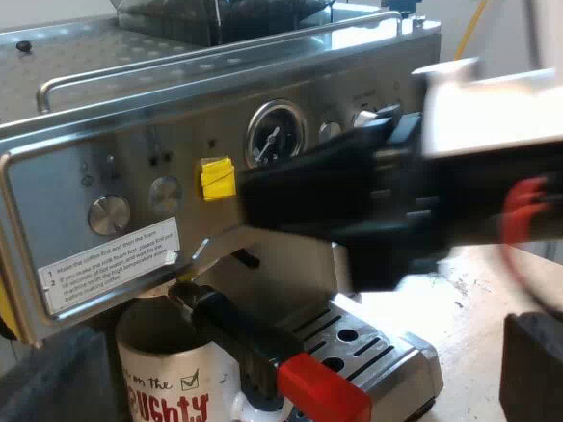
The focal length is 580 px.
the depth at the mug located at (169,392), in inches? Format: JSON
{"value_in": 14.8}
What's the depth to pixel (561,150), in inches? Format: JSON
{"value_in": 8.0}
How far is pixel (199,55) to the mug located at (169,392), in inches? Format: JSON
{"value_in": 8.4}
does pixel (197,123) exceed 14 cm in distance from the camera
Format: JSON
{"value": true}
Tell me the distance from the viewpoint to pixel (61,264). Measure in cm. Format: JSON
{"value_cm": 26.3}
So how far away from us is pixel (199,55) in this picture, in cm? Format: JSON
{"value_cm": 29.9}
